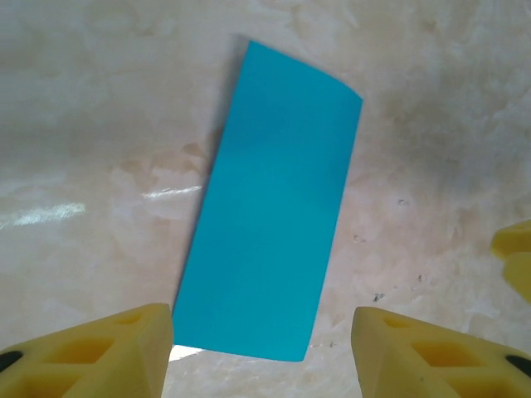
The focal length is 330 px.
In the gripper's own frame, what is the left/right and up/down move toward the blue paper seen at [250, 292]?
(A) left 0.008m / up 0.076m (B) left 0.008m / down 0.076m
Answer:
B
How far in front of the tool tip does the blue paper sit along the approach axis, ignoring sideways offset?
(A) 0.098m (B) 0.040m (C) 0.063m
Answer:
A
